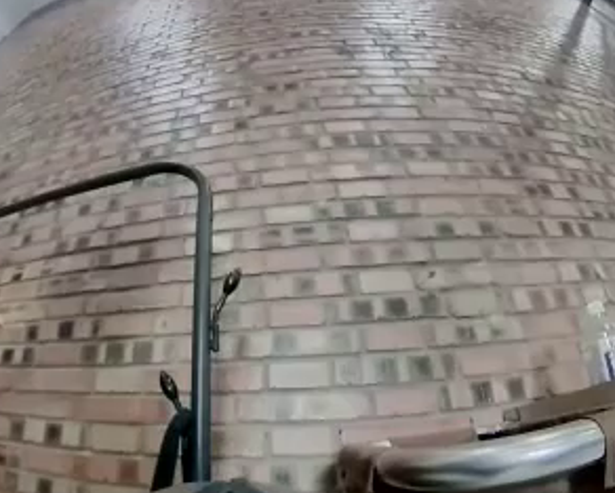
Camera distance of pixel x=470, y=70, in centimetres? The camera is 122.4 centimetres from pixel x=470, y=70.
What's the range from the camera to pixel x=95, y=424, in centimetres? About 48.2 centimetres.
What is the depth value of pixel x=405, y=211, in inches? Roughly 31.3 inches from the viewpoint.
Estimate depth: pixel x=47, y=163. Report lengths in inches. 37.2 inches.
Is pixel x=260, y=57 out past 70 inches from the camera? no
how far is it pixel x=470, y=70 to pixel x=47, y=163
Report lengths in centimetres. They're about 164.7 centimetres apart.
